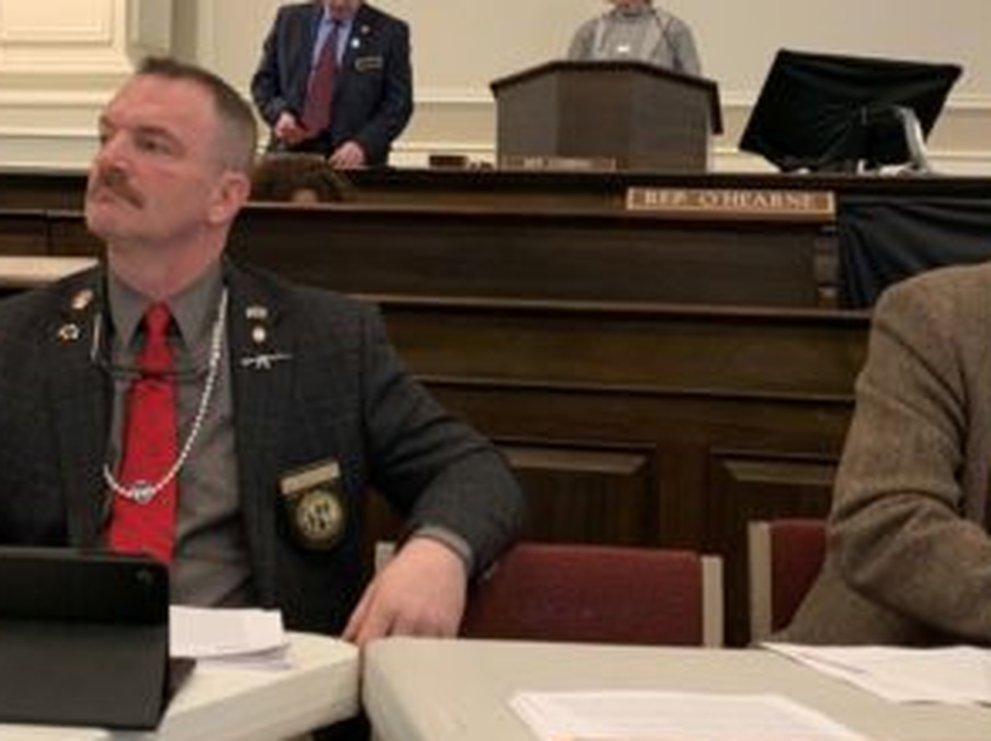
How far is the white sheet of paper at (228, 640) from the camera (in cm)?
157.4
